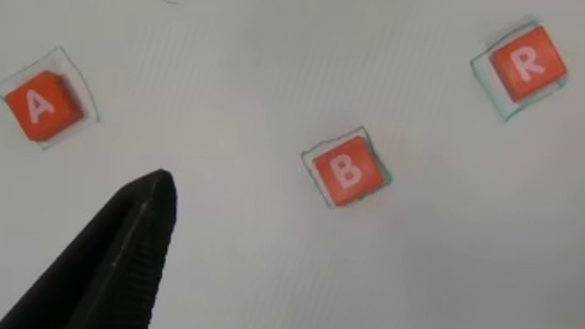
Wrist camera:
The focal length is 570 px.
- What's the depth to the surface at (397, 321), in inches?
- Somewhere near 12.5 in.
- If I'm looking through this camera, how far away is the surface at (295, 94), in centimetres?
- 33.4 cm from the camera.
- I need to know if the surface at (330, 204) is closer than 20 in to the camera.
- Yes.
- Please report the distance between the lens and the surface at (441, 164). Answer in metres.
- It's roughly 0.320 m from the lens.
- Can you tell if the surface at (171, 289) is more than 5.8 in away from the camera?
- Yes.
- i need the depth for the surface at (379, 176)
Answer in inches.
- Somewhere near 12.2 in.
